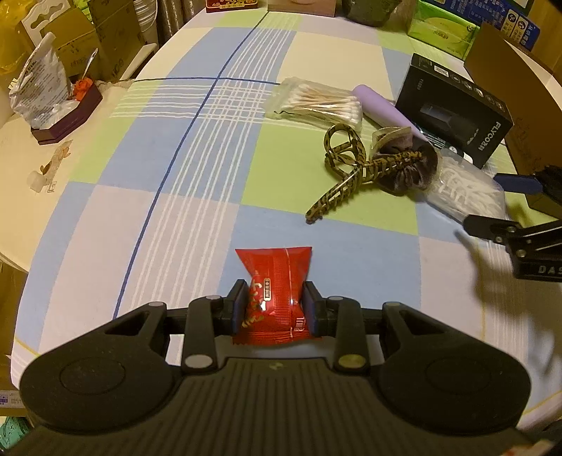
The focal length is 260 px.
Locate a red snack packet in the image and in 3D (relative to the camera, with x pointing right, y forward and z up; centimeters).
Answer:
(278, 277), at (0.0, 14.5, -2.9)

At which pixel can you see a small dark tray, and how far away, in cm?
(67, 116), 56.5 cm

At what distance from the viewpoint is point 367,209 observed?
0.669 feet

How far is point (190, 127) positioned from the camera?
0.787 ft

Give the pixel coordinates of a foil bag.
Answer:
(39, 91)

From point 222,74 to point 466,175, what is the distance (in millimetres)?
294

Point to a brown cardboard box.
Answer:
(520, 88)

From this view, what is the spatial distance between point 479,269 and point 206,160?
0.266 m

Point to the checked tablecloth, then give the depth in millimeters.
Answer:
(197, 168), 217 millimeters

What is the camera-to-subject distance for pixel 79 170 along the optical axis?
21.8 centimetres

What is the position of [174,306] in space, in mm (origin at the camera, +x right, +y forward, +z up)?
(-72, 167, -57)

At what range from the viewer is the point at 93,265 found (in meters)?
0.177

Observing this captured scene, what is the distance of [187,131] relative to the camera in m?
0.237

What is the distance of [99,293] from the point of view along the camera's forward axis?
16.7cm

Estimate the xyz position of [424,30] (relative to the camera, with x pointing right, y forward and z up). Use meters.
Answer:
(0.287, 0.346, 0.383)

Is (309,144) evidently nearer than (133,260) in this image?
No

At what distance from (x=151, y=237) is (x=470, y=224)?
25.6 cm

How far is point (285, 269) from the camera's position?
148 millimetres

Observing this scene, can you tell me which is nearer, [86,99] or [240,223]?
[240,223]

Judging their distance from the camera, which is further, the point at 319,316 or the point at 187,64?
the point at 187,64

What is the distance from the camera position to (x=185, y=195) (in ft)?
0.674

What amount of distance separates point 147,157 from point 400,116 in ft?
0.806
